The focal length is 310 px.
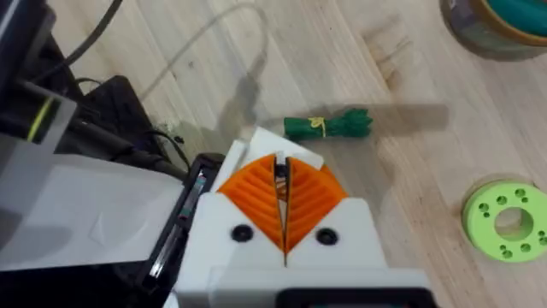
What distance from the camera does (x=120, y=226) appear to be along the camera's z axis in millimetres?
181

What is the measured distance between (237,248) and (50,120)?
0.105 m

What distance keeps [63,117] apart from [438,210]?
1.221 ft

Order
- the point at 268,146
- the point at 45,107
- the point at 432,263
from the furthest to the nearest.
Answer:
the point at 432,263 → the point at 268,146 → the point at 45,107

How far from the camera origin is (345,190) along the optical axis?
0.382 meters

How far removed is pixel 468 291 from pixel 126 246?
38.2 centimetres

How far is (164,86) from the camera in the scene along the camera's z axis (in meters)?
0.409

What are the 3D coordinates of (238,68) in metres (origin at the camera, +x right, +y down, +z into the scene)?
(-0.048, -0.100, 0.388)

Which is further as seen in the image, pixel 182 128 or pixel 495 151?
pixel 182 128

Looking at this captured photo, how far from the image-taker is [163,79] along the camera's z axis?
1.338 ft

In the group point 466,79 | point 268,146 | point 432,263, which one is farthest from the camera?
point 432,263

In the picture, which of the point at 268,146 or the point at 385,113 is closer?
the point at 268,146

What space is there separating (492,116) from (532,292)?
207 mm

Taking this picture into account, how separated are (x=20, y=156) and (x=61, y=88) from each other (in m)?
0.356

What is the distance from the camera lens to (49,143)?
0.148m

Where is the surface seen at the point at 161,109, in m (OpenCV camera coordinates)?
(-0.152, -0.052, 0.413)

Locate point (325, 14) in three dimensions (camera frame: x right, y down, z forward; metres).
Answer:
(0.056, -0.157, 0.363)

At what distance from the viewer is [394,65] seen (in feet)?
1.168

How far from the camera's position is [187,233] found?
8.24 inches

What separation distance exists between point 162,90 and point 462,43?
1.186ft

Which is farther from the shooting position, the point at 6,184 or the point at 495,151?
the point at 495,151

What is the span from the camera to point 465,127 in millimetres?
350

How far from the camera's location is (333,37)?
36.4 centimetres
